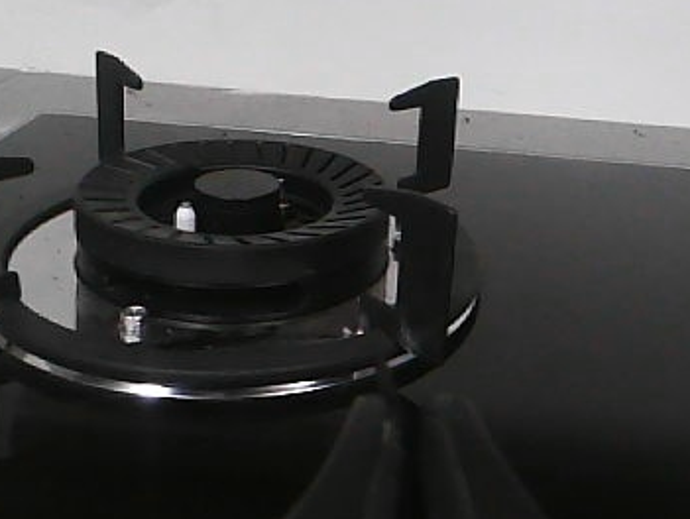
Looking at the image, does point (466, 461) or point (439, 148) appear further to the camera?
point (439, 148)

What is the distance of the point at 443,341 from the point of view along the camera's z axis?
28.4 cm

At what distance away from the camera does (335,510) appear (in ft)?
0.286

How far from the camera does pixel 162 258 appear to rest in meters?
0.299

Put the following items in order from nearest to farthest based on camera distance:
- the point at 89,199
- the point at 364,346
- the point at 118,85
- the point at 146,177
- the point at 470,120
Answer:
the point at 364,346 < the point at 89,199 < the point at 146,177 < the point at 118,85 < the point at 470,120

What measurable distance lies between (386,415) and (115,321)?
212 millimetres

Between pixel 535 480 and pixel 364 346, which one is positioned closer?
pixel 535 480

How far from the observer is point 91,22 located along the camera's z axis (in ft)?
1.969

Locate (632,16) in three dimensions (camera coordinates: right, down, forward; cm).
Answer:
(16.9, -14.3, 55.6)

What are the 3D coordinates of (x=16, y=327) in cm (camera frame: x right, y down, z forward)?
(-9.5, 1.9, 29.2)

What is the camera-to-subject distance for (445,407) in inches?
4.28

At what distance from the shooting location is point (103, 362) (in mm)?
279

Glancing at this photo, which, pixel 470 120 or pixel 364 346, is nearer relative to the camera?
pixel 364 346

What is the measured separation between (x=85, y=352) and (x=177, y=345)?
0.026 metres

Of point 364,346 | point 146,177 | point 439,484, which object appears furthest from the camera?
point 146,177

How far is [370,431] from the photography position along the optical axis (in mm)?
101

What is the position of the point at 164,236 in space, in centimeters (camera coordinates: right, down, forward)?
(-5.5, -0.7, 30.2)

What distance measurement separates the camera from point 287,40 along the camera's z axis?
1.934 ft

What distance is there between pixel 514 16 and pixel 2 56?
31.7 cm

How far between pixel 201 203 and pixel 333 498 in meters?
0.251

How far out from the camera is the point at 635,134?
56.1 cm

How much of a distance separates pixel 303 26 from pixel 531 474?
0.391m

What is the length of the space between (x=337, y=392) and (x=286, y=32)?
35.3 cm
